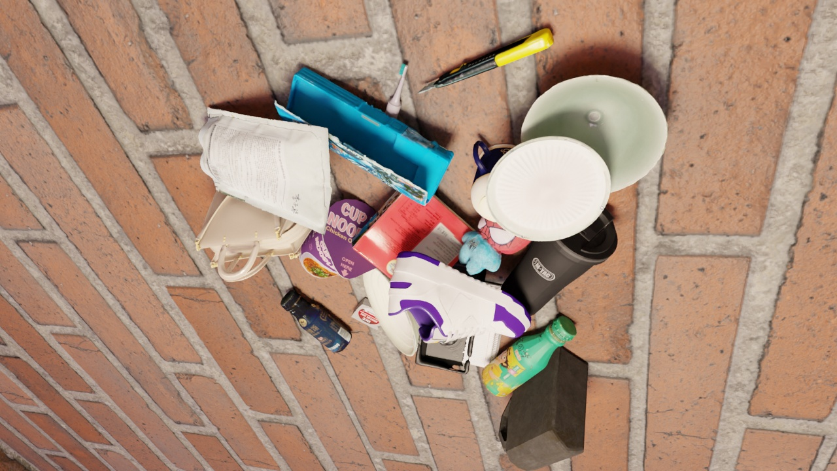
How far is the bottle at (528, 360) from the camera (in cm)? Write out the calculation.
Opposite edges: (485, 387), (573, 322)
Real span ≈ 20.0 cm
Span in the image = sqrt((573 - 485)^2 + (387 - 322)^2) = 109 px
Focal length ≈ 600 px
Depth = focal length * real span / span in the image = 600 * 20.0 / 109 = 110.1 cm
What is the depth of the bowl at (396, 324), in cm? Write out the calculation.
Opposite edges: (365, 272), (416, 352)
Real span ≈ 16.7 cm
Span in the image = sqrt((416 - 365)^2 + (352 - 272)^2) = 95 px
Depth = focal length * real span / span in the image = 600 * 16.7 / 95 = 105.5 cm
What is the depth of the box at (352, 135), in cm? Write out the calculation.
Opposite edges: (290, 90), (441, 182)
Real span ≈ 24.4 cm
Span in the image = sqrt((441 - 290)^2 + (182 - 90)^2) = 177 px
Depth = focal length * real span / span in the image = 600 * 24.4 / 177 = 82.7 cm
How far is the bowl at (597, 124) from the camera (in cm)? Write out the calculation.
Opposite edges: (542, 93), (660, 159)
Real span ≈ 16.8 cm
Span in the image = sqrt((660 - 542)^2 + (159 - 93)^2) = 135 px
Depth = focal length * real span / span in the image = 600 * 16.8 / 135 = 74.7 cm
